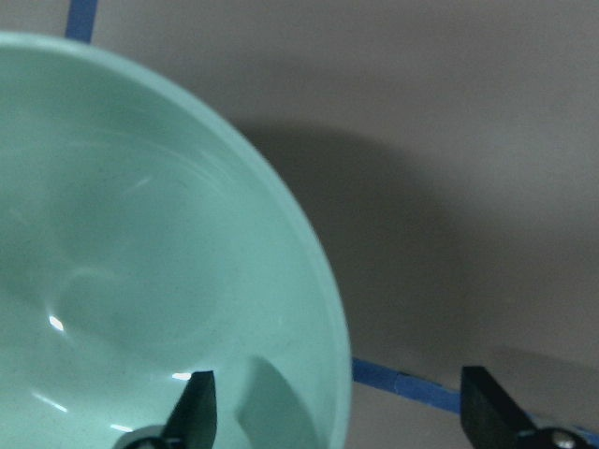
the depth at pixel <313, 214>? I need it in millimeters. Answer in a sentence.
In this image, the depth of pixel <313, 214> is roughly 171 mm.
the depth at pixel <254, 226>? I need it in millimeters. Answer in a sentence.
In this image, the depth of pixel <254, 226> is roughly 167 mm.
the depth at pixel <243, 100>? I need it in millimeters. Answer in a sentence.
In this image, the depth of pixel <243, 100> is roughly 163 mm.
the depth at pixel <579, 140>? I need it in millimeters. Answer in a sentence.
In this image, the depth of pixel <579, 140> is roughly 157 mm.
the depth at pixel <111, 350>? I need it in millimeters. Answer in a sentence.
In this image, the depth of pixel <111, 350> is roughly 180 mm.
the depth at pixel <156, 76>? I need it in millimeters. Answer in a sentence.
In this image, the depth of pixel <156, 76> is roughly 156 mm.
